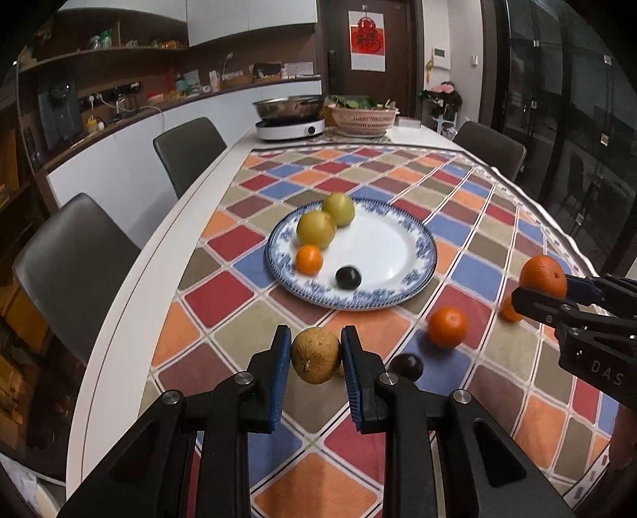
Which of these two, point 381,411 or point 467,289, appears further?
point 467,289

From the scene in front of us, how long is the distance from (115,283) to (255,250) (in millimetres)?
556

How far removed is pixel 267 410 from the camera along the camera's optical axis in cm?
6.4

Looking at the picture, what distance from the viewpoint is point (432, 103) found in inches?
64.02

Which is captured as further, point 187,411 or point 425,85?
point 425,85

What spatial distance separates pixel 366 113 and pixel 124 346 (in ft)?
2.65

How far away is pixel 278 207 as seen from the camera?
0.40m

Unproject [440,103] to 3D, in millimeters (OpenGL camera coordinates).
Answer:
(1039, 1396, -1497)

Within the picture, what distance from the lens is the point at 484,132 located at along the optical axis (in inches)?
25.48

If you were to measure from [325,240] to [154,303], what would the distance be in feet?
0.77

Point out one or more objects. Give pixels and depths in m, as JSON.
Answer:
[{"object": "tan pear", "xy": [315, 356], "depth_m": 0.106}, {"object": "steel pot", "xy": [291, 116], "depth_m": 0.678}, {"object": "checked cloth", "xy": [458, 207], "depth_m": 0.385}, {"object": "dark plum", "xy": [347, 277], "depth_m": 0.247}, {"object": "blue-rimmed white plate", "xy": [398, 255], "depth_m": 0.295}]

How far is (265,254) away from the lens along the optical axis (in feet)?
1.03

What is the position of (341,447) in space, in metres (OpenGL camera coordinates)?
(0.020, -0.134, -0.150)

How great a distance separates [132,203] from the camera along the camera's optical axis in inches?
31.74

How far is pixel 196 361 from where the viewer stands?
208mm

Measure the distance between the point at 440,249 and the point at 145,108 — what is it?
155.2cm

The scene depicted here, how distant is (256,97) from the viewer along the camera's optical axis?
1.51 m
